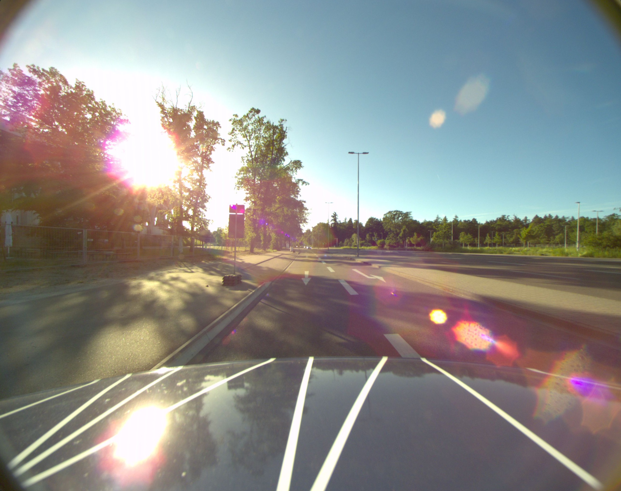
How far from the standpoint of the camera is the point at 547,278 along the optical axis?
9495 millimetres

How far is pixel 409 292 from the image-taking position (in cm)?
723

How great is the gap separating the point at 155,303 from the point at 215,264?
11230 mm

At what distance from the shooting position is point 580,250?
20879mm

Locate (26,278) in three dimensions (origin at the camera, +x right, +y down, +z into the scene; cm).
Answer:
(-1126, 120, 860)

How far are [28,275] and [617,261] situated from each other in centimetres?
3435

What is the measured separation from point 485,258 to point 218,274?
2422 centimetres

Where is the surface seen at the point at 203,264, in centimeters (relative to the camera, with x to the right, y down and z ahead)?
(-776, 121, 1558)

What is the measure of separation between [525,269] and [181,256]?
27489mm

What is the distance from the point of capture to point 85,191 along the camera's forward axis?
2119cm

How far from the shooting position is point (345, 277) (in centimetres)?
1119

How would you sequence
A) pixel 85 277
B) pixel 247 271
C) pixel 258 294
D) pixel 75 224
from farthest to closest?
1. pixel 75 224
2. pixel 247 271
3. pixel 85 277
4. pixel 258 294

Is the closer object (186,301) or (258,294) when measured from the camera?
(186,301)

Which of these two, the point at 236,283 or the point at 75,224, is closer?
the point at 236,283

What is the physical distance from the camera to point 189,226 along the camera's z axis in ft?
105

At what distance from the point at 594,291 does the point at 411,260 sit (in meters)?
13.3

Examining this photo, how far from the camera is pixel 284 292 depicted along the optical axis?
8.02 m

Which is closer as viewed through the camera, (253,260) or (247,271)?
(247,271)

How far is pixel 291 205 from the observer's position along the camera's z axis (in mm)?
41584

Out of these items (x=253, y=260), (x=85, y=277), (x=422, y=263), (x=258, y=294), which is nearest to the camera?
(x=258, y=294)

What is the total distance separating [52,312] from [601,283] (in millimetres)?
17096

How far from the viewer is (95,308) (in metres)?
5.20

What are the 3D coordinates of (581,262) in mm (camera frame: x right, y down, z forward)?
(19734, 1073, 15971)
